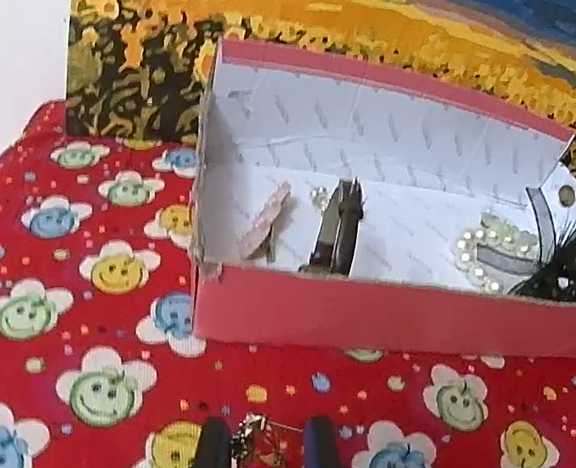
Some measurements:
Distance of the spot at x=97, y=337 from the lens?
Estimated at 8.1 inches.
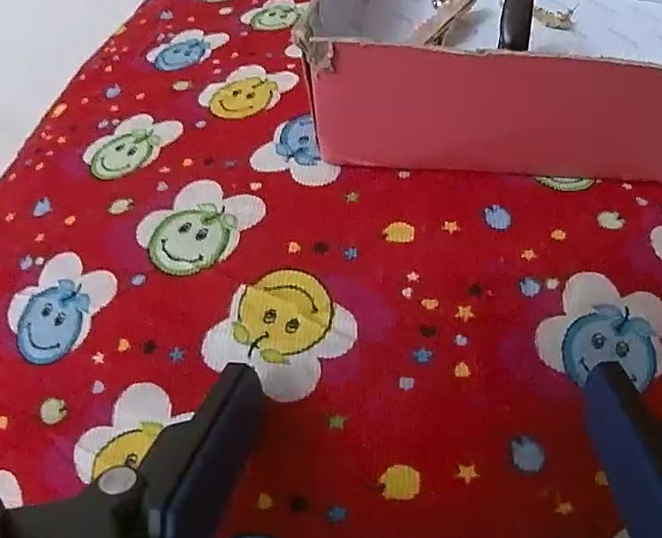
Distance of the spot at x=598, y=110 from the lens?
Estimated at 5.3 inches.
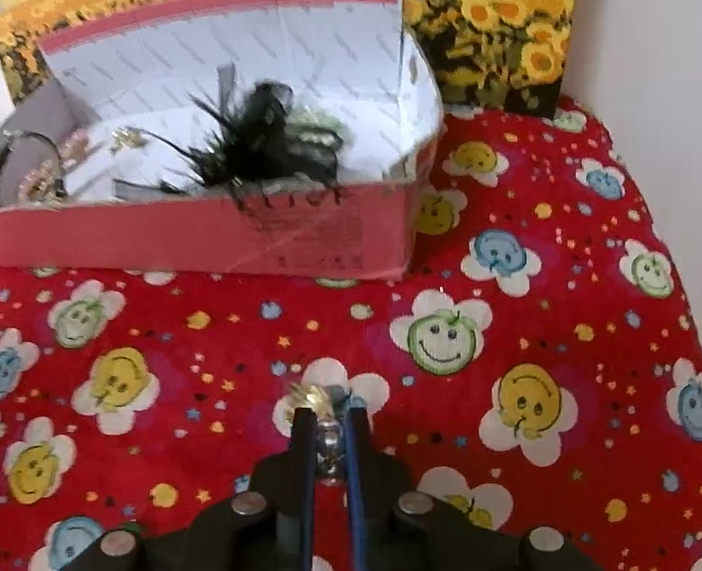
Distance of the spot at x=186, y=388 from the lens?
Estimated at 5.9 inches.
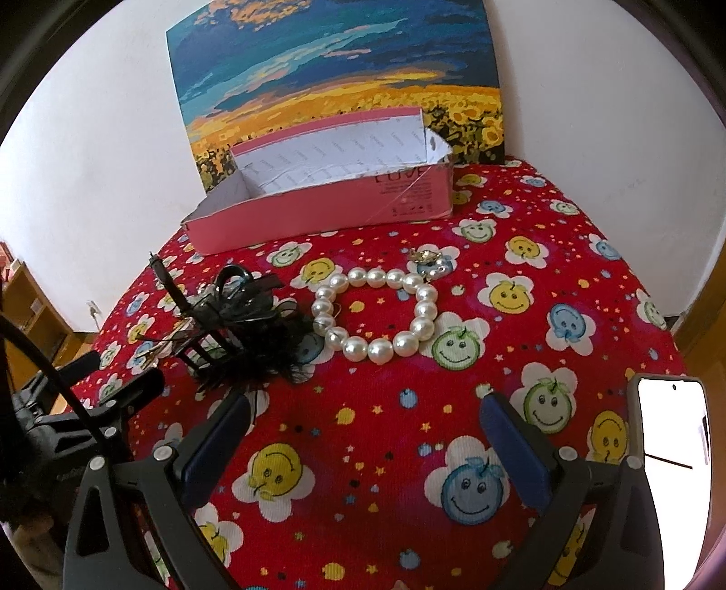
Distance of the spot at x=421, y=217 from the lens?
Estimated at 9.0 inches.
